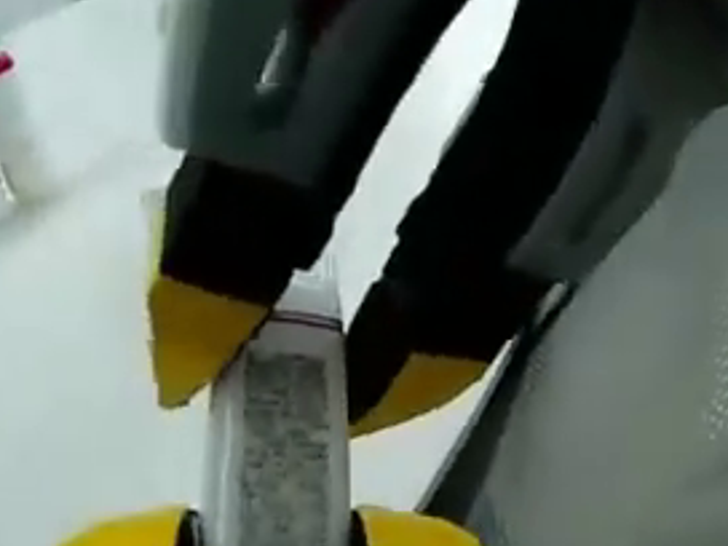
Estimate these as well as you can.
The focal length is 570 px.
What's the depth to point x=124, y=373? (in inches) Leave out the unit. 10.9
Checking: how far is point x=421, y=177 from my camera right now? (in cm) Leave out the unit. 41.1
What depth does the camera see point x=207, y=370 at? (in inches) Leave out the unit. 4.1
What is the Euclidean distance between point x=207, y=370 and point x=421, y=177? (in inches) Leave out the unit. 12.9
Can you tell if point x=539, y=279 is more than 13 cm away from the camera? no
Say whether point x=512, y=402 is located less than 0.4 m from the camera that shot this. yes
